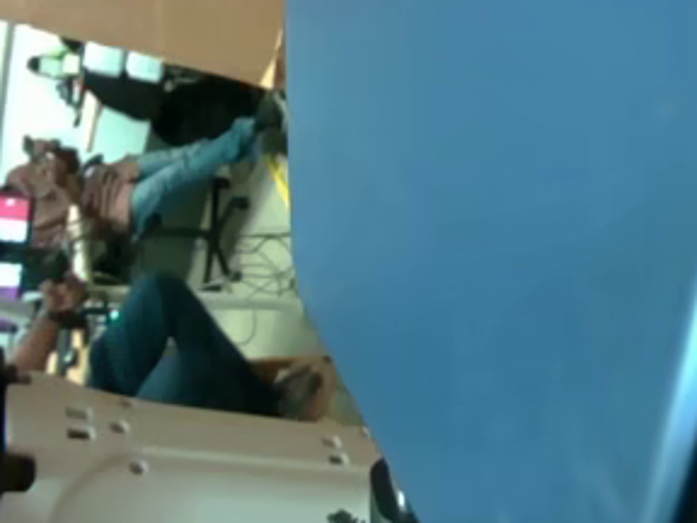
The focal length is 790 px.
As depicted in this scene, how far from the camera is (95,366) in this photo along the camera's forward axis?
2033 mm

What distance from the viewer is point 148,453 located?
0.971 ft

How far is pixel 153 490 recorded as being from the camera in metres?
0.293

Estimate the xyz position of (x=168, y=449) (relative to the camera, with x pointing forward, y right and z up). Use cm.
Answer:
(30.2, -6.7, -7.1)

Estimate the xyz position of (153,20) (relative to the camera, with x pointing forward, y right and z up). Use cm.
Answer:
(76.7, -18.1, 22.7)

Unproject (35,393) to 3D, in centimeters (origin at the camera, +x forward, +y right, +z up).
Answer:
(30.0, -11.4, -4.9)

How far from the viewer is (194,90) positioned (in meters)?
3.450

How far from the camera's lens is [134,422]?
0.310m

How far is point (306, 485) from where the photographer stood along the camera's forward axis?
32.4 cm

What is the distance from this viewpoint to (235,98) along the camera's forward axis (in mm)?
3511

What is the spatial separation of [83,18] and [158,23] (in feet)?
0.216

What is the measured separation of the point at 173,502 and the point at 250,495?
31mm

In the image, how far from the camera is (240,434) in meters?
0.330

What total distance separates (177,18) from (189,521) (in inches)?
23.02

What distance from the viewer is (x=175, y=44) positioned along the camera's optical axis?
2.578 ft
